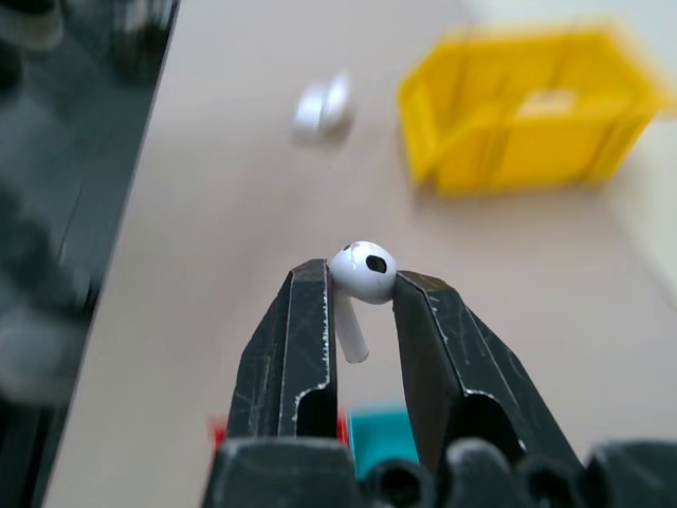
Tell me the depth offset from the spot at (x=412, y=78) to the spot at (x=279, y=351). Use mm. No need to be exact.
Roughly -278 millimetres.
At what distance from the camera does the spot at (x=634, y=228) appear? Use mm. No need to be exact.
Roughly 291 millimetres.
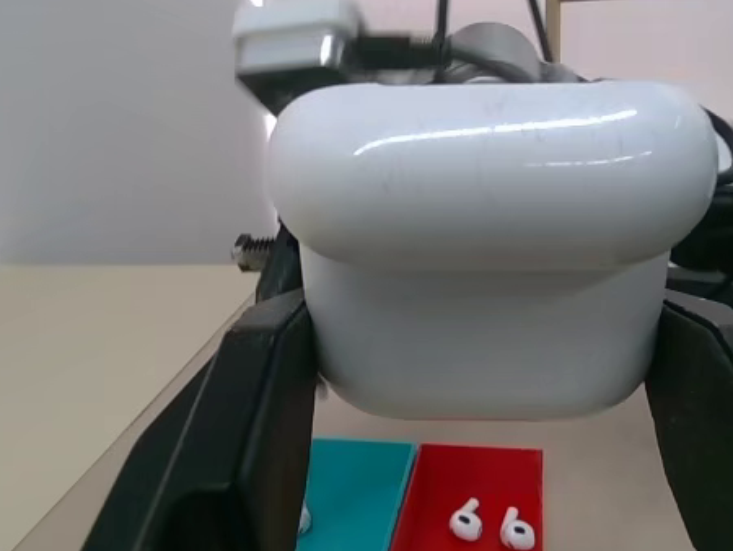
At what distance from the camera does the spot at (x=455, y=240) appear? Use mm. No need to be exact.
Roughly 75 millimetres.
